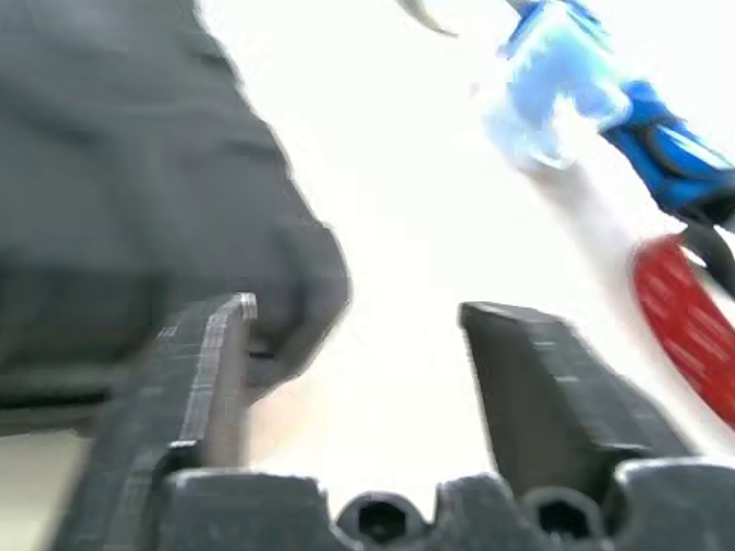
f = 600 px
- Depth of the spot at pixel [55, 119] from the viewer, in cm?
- 14.8 centimetres
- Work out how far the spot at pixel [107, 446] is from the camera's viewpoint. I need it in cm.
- 6.6 centimetres
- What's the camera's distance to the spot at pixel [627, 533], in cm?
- 5.6 centimetres
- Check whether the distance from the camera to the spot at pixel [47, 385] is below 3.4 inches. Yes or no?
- No
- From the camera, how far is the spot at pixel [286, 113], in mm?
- 348 millimetres
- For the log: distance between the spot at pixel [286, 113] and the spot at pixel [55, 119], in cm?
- 21.0 centimetres
